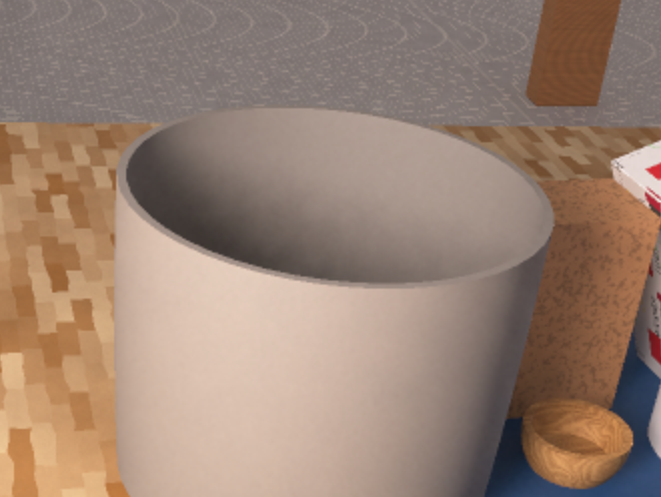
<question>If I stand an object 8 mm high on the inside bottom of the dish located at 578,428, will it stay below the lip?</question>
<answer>yep</answer>
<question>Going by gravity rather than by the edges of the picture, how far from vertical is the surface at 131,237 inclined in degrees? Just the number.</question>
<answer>0</answer>
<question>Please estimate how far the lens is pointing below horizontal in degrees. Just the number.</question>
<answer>26</answer>
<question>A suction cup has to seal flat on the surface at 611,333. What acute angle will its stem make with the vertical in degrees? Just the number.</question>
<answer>90</answer>
